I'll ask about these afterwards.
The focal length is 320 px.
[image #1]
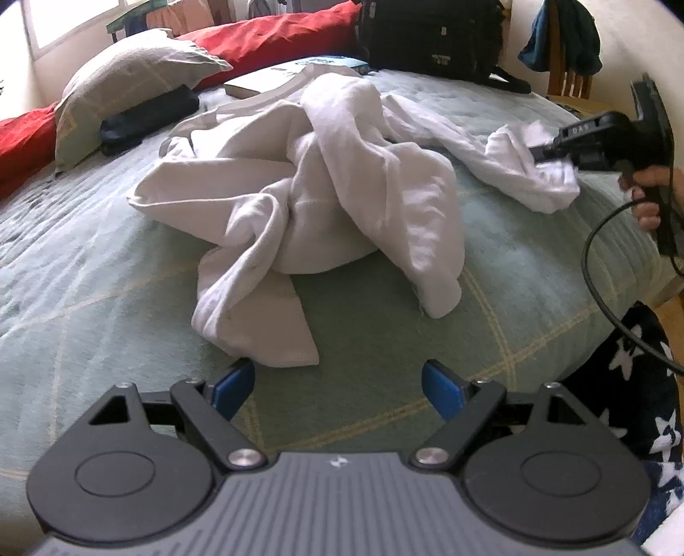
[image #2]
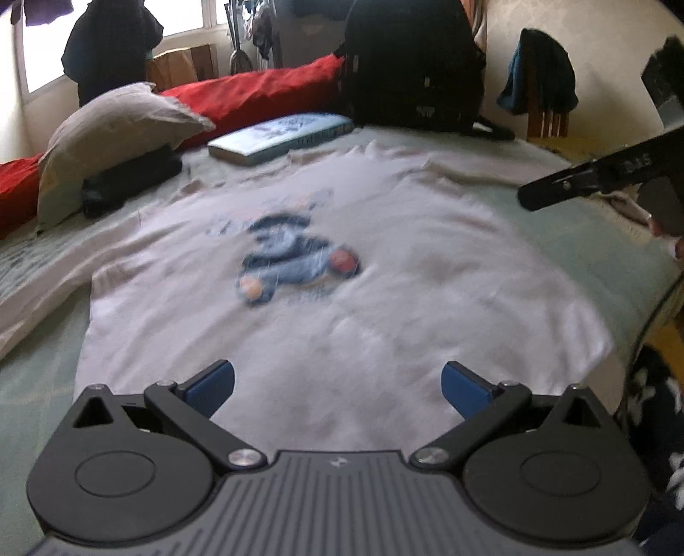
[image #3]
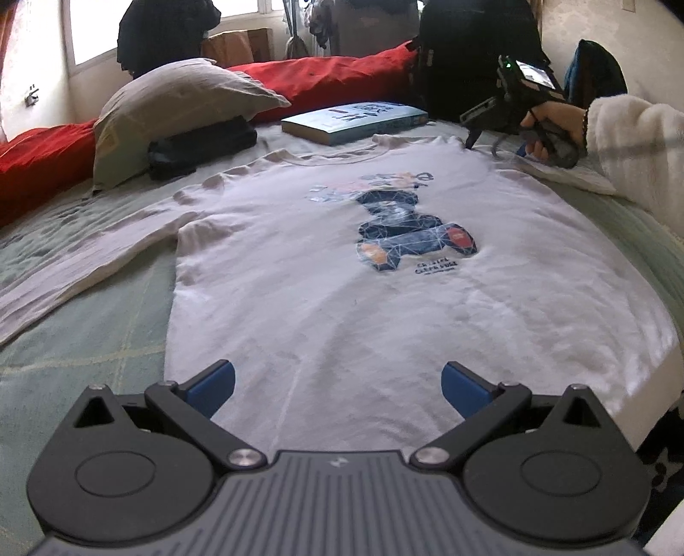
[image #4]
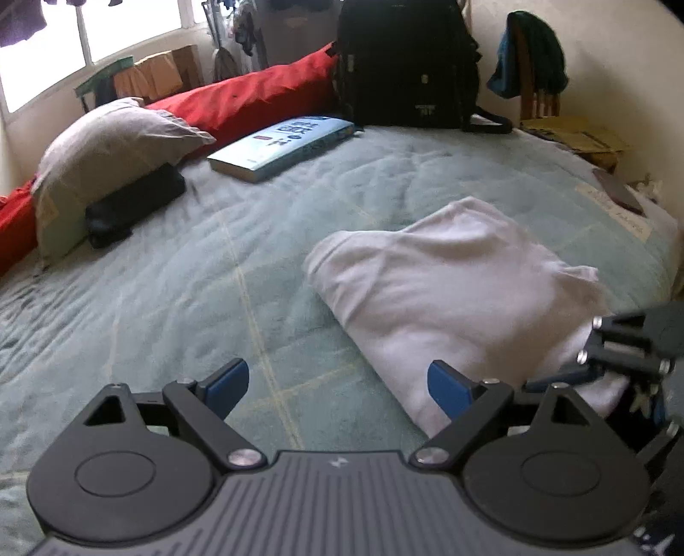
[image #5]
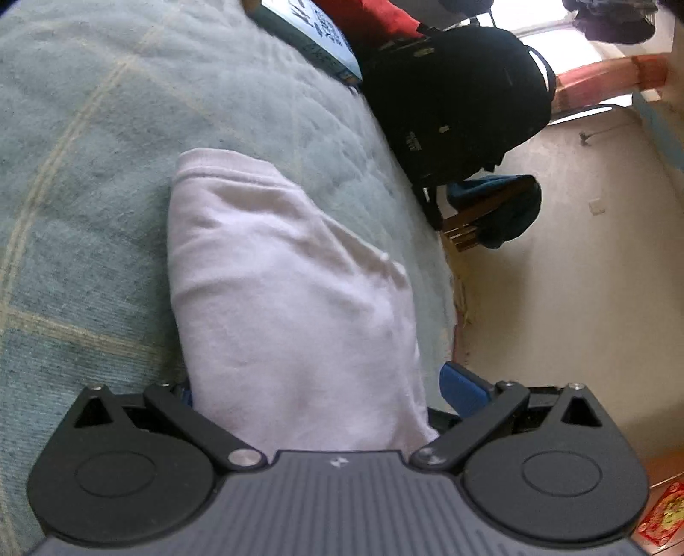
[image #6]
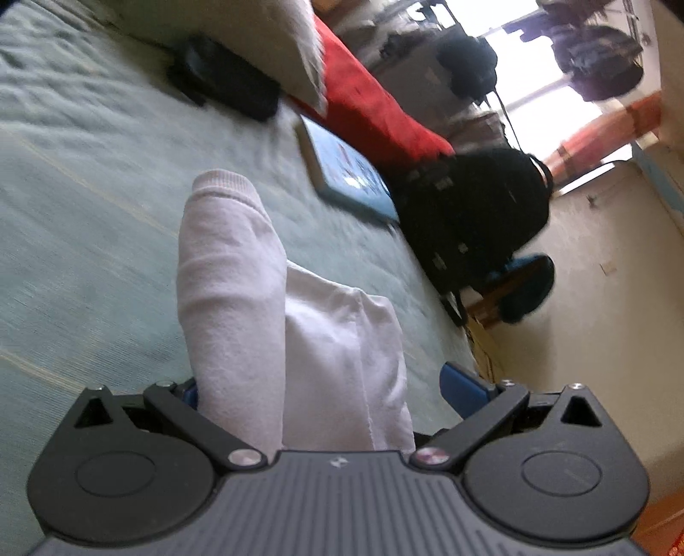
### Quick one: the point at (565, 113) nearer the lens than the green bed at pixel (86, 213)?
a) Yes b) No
b)

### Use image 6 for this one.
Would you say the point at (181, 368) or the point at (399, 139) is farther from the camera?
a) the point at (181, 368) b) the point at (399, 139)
b)

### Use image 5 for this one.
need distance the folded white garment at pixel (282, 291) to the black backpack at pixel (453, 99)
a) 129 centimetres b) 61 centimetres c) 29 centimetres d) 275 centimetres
b)

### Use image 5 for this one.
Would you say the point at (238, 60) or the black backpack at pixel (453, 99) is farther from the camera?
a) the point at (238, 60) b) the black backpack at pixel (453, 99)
b)

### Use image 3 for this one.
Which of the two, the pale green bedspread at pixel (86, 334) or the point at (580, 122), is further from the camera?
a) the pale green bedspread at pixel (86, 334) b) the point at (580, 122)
b)

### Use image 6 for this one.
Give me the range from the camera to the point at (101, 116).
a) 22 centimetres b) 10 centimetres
a)

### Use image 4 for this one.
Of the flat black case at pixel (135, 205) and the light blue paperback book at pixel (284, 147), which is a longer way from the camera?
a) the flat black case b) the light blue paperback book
b)

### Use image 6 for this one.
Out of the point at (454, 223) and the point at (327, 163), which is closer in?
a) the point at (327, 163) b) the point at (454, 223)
a)

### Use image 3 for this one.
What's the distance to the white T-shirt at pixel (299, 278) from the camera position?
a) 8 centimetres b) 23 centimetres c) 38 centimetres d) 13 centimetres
b)

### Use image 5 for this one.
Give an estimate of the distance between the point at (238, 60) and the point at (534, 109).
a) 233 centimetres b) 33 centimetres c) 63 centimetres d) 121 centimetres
c)

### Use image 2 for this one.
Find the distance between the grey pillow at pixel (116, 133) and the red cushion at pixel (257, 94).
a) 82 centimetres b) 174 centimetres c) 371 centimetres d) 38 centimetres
d)

